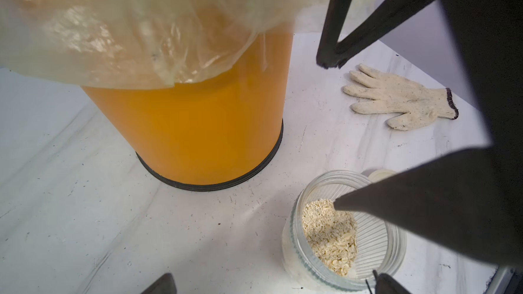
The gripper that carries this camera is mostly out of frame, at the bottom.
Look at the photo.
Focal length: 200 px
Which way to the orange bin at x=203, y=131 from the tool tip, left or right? left
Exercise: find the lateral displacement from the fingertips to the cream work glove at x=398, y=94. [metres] 0.238 m to the right
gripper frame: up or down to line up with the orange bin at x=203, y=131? up
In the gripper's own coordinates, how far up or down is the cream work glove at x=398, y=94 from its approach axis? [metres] 0.039 m up
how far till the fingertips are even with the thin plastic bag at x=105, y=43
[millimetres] approx. 30 mm
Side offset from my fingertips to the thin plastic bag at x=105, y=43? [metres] 0.070 m to the left
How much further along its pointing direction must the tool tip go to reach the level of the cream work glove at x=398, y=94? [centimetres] approx. 35.6 cm
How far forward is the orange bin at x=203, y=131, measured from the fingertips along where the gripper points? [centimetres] approx. 11.5 cm
